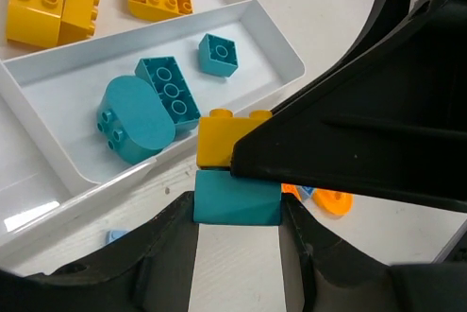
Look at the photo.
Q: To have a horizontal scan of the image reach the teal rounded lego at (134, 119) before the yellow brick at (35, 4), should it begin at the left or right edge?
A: right
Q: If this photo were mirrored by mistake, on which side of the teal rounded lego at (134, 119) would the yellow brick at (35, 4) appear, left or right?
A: right
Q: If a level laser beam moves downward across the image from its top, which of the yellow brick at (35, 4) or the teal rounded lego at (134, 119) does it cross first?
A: the yellow brick
